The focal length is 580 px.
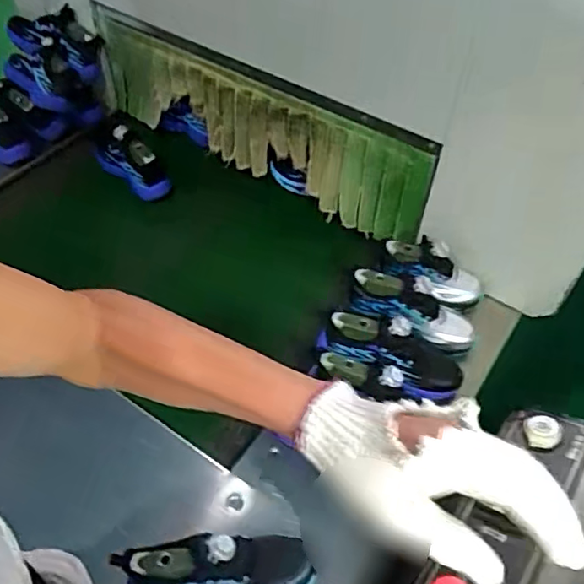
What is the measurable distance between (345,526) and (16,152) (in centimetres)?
98.5

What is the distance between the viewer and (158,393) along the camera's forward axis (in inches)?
18.67

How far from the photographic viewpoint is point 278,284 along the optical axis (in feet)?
3.76

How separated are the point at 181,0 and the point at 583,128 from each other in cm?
71.2

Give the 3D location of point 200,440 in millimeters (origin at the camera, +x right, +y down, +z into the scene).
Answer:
(-136, 220, 865)

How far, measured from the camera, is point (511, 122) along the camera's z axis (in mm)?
825

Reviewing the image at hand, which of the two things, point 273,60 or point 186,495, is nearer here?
point 186,495

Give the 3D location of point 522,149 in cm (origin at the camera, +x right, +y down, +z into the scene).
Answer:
(33.3, -20.5, 84.1)

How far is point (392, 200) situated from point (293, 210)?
8.76 inches

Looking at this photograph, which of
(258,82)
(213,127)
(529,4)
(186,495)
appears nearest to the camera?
(529,4)

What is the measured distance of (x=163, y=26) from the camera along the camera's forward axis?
1.11 metres

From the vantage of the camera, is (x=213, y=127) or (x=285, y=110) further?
(x=213, y=127)

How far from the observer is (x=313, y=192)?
1138mm

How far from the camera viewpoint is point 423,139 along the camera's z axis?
0.93 meters

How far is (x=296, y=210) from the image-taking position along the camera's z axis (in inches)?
46.16

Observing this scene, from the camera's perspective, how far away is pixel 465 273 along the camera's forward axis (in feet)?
3.32

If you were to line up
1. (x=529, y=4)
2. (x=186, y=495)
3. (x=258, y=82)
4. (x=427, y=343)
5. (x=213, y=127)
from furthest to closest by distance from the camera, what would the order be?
1. (x=213, y=127)
2. (x=258, y=82)
3. (x=427, y=343)
4. (x=186, y=495)
5. (x=529, y=4)

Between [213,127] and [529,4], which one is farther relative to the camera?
[213,127]

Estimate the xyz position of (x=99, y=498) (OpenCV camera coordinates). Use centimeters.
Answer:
(-25.8, 27.6, 78.0)

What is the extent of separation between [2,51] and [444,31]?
0.94m

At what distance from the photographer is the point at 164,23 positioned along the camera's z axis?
1.10m

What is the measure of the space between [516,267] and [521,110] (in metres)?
0.26

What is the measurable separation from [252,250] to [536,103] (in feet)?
1.97
